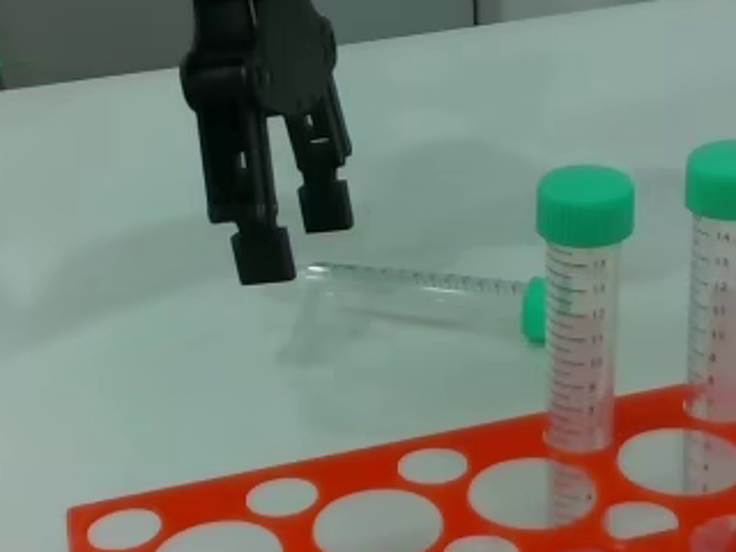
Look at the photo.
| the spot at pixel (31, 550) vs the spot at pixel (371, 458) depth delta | 0.06 meters |
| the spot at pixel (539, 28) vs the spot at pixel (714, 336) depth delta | 0.47 meters |
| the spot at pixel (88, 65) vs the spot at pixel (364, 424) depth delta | 1.67 meters |
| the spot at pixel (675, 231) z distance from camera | 0.58 meters |
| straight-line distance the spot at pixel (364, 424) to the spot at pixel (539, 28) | 0.41 meters |
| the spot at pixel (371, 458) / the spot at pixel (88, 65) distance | 1.87 meters |
